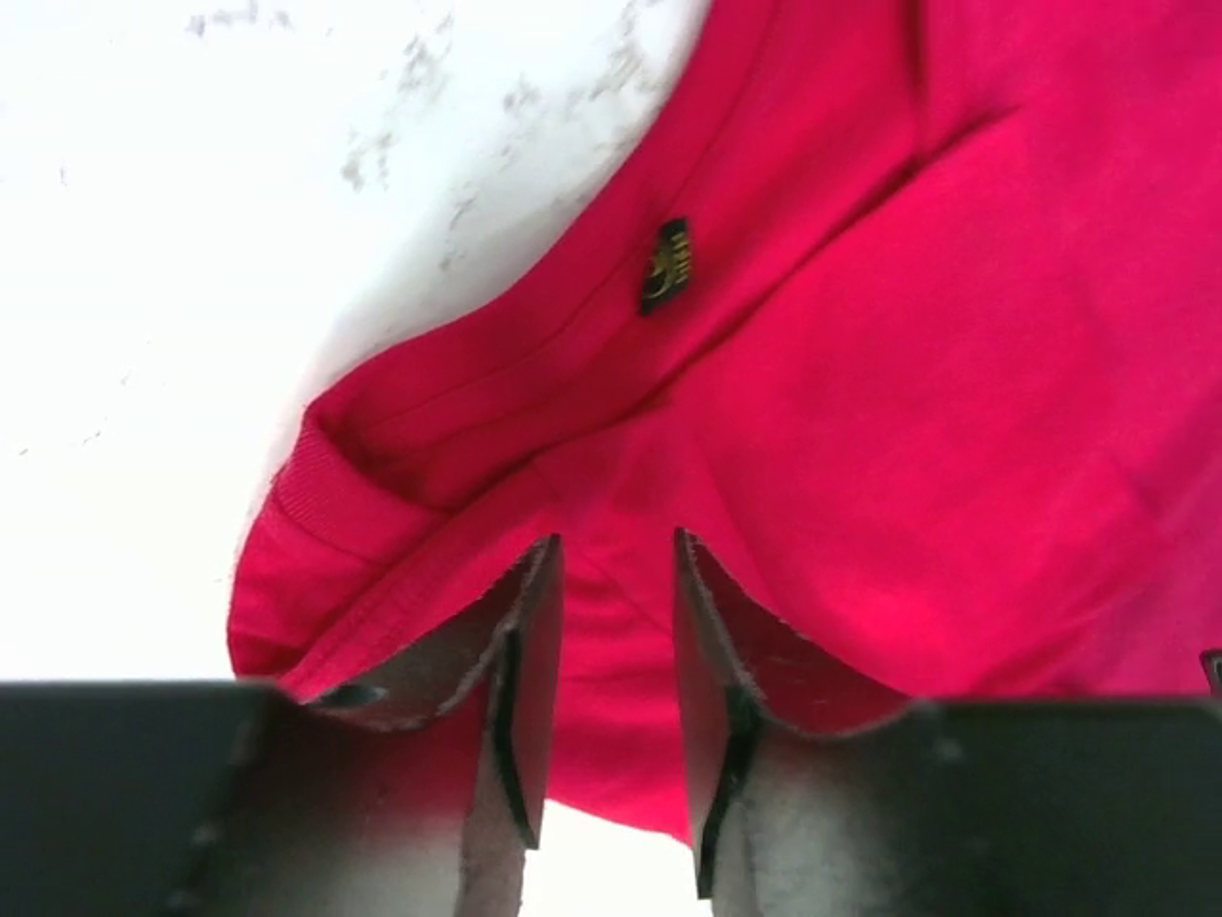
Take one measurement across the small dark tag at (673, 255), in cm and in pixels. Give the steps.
Actual size ≈ 1.8 cm
Edge pixels: (660, 305), (684, 219)
Size in pixels = √((684 − 660)² + (305 − 219)²) = 89 px
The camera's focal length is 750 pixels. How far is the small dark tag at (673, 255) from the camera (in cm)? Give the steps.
Distance from the camera = focal length × actual size ÷ size in pixels = 750 × 1.8 ÷ 89 = 15.2 cm
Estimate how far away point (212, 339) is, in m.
0.142
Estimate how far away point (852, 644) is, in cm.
22.2
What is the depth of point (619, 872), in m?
0.228
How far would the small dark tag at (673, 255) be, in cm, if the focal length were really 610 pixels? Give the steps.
Distance from the camera = focal length × actual size ÷ size in pixels = 610 × 1.8 ÷ 89 = 12.3 cm
